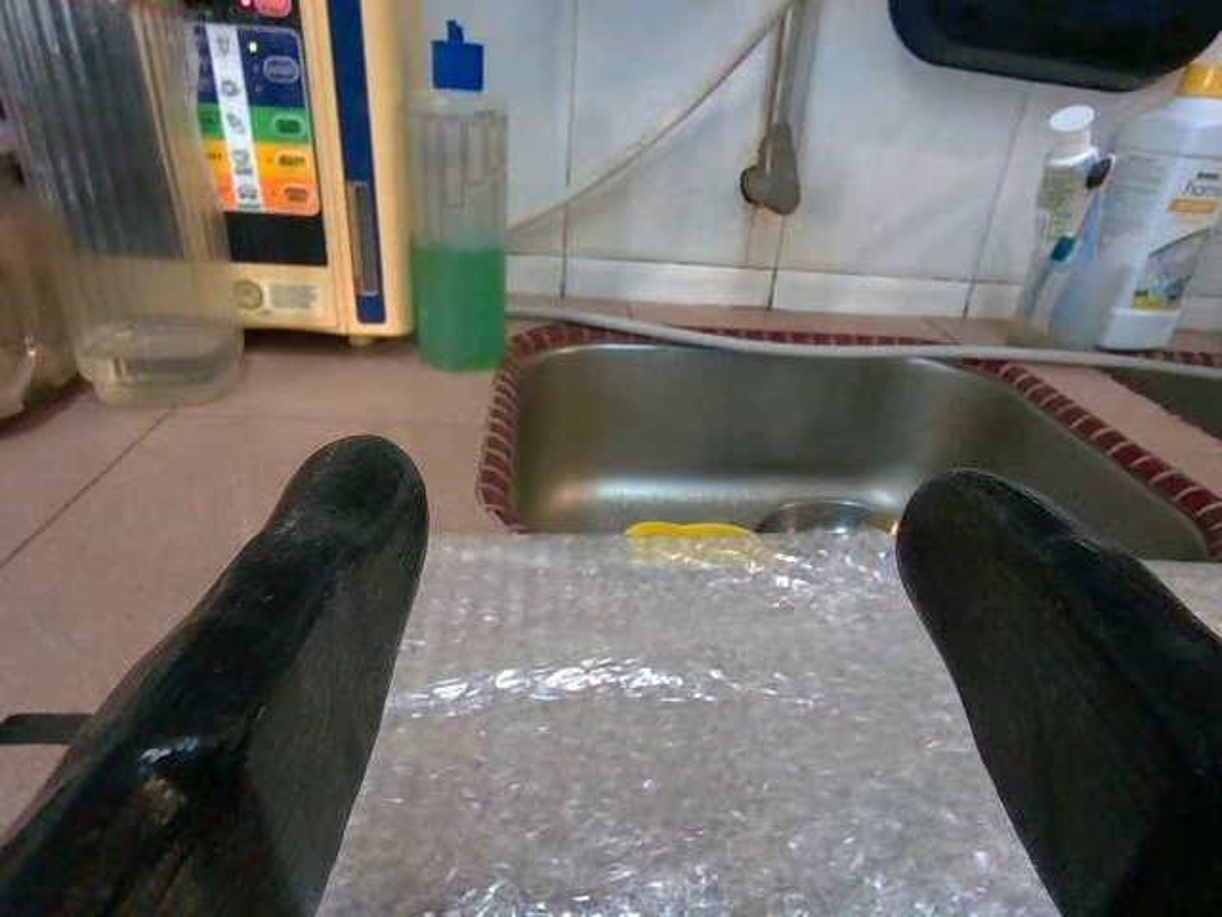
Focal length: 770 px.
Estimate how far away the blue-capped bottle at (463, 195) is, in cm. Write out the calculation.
Physical span ≈ 5.7 cm
Edge pixels: (411, 195), (505, 195)
Span in the image = 505 - 411 = 94 px
Depth = focal length · physical span / span in the image = 770 · 5.7 / 94 = 46.7 cm
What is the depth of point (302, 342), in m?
0.534
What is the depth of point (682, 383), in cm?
63.8
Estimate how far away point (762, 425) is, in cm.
66.3
